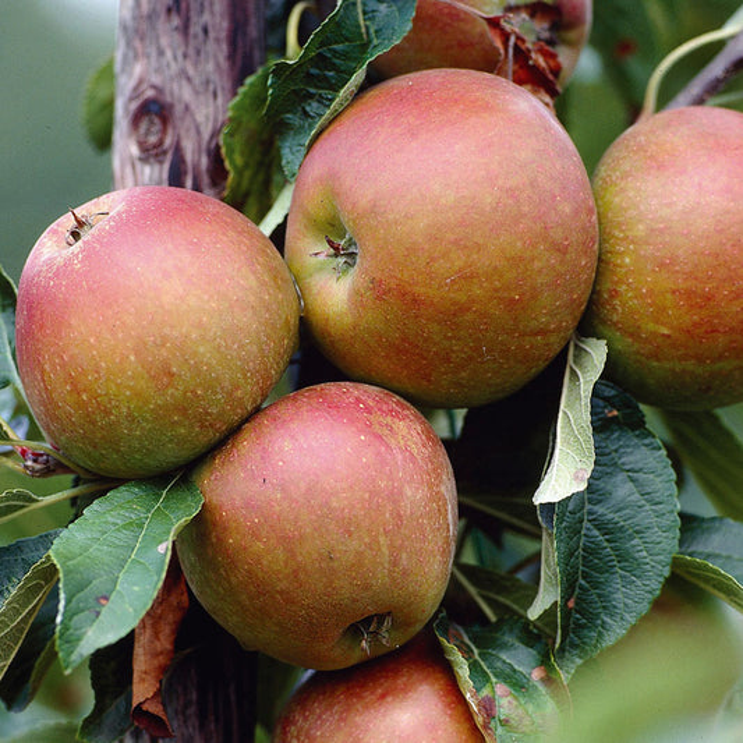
[request] How long is the green leaf at 615,533 from one end to the other (m)? Just the number.
[reply] 0.069
[request] Does the apple at 443,237 surpass 0.04m in width?
[reply] Yes.
[request] Measure the straight-line distance from the dried brown leaf at 156,653 to the apple at 443,237. (Unit: m) Just the number.
[reply] 0.121
[request] Give the depth of the apple at 443,237 relative to the camera. (Unit: m) Just the number.
[reply] 0.319
[request] How far from the camera would you say the green leaf at 615,533 is (m)? Just the number.
[reply] 0.341
